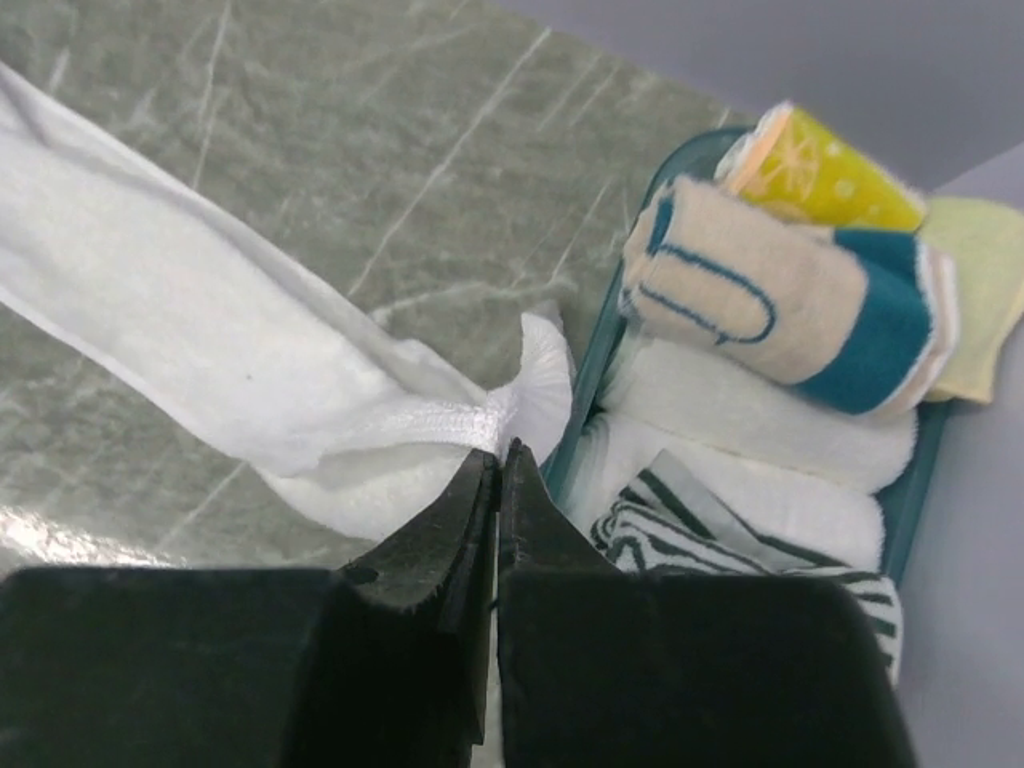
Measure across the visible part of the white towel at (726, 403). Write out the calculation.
Real size ≈ 21.5 cm
Edge pixels: (609, 368), (909, 458)
Apparent size = √((909 - 609)² + (458 - 368)²) = 313 px
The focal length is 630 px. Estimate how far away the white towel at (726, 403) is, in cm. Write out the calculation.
Distance from the camera = focal length × real size / apparent size = 630 × 21.5 / 313 = 43.3 cm
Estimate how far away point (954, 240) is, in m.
0.40
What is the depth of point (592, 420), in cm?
41.9
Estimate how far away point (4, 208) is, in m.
0.43
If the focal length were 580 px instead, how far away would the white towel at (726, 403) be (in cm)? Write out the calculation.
Distance from the camera = focal length × real size / apparent size = 580 × 21.5 / 313 = 39.8 cm
